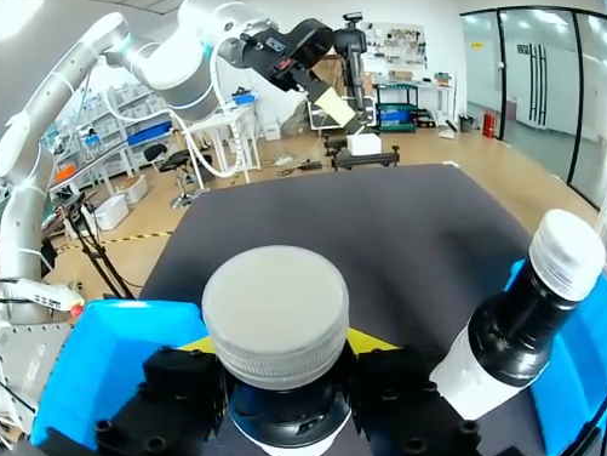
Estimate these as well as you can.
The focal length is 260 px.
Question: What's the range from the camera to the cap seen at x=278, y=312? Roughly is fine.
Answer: 3 inches

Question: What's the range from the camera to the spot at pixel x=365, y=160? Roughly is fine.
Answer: 90 inches

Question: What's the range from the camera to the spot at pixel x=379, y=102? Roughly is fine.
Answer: 135 inches

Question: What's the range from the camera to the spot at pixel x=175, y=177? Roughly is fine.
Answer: 119 inches

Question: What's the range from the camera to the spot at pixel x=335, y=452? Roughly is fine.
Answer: 6 inches

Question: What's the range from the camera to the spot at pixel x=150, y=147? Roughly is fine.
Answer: 84 inches

